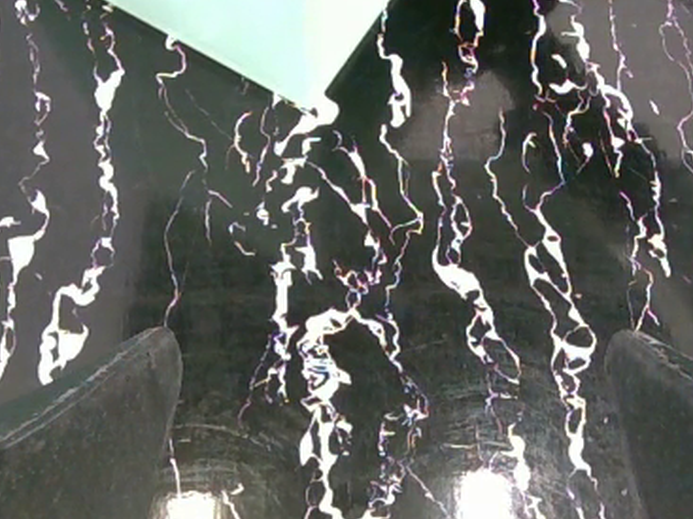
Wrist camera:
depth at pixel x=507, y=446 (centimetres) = 39
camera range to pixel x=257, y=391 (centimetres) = 40
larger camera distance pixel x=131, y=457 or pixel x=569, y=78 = pixel x=569, y=78
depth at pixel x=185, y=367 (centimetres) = 40
